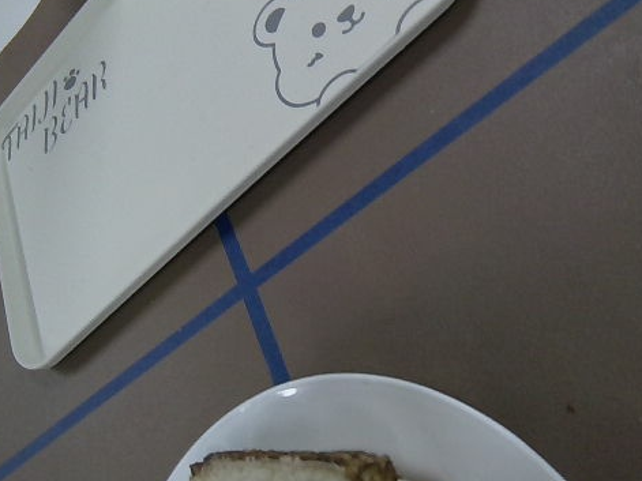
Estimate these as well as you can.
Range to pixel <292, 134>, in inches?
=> 13.9 in.
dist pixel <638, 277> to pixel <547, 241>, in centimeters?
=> 3.8 cm.
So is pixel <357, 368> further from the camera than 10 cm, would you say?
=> Yes.
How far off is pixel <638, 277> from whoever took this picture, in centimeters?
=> 23.9 cm.
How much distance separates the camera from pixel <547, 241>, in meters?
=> 0.265 m.
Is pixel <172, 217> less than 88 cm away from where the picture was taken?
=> Yes.
